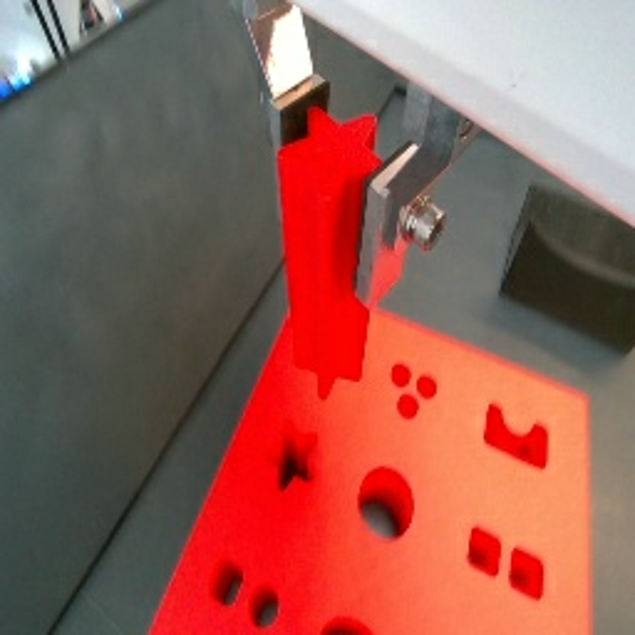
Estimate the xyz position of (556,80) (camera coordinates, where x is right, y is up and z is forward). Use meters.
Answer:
(0.040, 0.029, 0.062)

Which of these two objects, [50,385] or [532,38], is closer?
[532,38]

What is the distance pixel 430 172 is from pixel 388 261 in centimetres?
2.4

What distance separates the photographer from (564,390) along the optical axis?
28.7 centimetres

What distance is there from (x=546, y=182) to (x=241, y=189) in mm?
376

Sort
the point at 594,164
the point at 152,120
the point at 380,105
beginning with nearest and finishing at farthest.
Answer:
the point at 594,164
the point at 152,120
the point at 380,105

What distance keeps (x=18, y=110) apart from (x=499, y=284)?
0.430 metres

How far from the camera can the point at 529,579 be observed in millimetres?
238

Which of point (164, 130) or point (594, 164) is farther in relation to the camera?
point (164, 130)

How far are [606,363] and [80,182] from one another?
0.465 m

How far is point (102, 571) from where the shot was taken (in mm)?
278

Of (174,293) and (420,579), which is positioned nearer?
(420,579)

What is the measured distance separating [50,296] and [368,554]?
251mm

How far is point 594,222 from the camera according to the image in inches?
15.87

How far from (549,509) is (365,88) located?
1.417ft

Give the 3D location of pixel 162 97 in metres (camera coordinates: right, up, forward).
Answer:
(-0.129, 0.145, 0.336)

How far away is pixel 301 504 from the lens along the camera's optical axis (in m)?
0.250

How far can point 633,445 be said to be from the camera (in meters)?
0.319

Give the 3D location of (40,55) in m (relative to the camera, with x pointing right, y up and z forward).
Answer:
(-0.304, 0.225, 0.436)

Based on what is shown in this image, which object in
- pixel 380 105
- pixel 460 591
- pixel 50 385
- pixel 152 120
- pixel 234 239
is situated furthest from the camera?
pixel 380 105

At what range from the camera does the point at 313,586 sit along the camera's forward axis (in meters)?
0.228

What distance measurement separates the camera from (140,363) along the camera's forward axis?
30.9cm

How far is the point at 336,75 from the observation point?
0.481 meters
